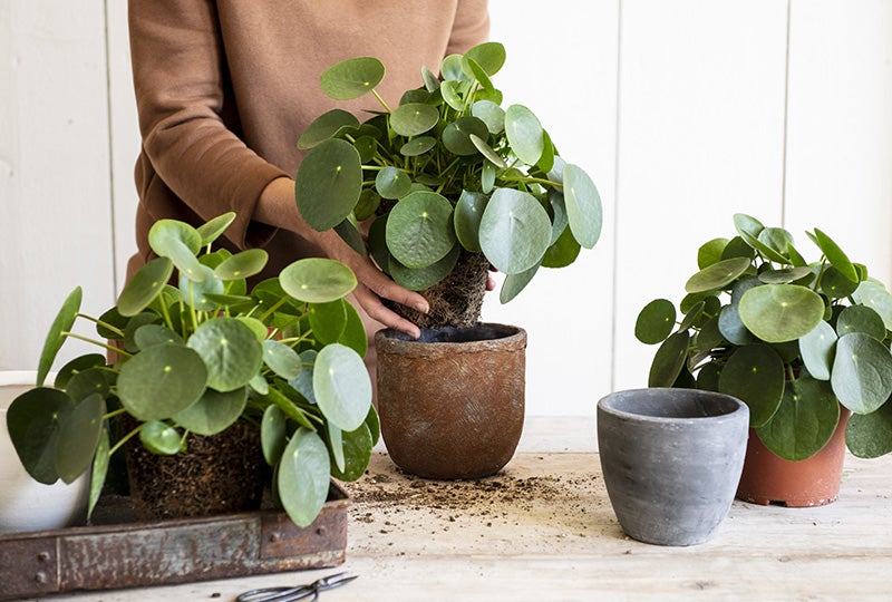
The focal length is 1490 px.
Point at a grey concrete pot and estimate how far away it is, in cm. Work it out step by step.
Pixel: (671, 460)
Edges: (670, 389), (672, 544)
Apparent size = √((672 - 670)² + (544 - 389)²) = 155 px
Actual size ≈ 13.8 cm
Distance = focal length · actual size / apparent size = 1490 · 13.8 / 155 = 132.7 cm
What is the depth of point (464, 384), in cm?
150.0
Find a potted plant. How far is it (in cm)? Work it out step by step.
Pixel: (446, 240)
Edges: (426, 69), (473, 474)
Apparent size = √((473 - 426)² + (474 - 69)²) = 408 px
Actual size ≈ 40.3 cm
Distance = focal length · actual size / apparent size = 1490 · 40.3 / 408 = 147.2 cm
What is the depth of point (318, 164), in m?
1.423
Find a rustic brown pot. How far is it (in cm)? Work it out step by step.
Pixel: (452, 399)
Edges: (413, 473), (491, 324)
Apparent size = √((491 - 413)² + (473 - 324)²) = 168 px
Actual size ≈ 17.0 cm
Distance = focal length · actual size / apparent size = 1490 · 17.0 / 168 = 150.8 cm
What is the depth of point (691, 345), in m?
1.464
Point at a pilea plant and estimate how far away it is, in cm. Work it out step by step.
Pixel: (211, 370)
Edges: (10, 407), (361, 360)
Apparent size = √((361 - 10)² + (407 - 360)²) = 354 px
Actual size ≈ 29.5 cm
Distance = focal length · actual size / apparent size = 1490 · 29.5 / 354 = 124.2 cm
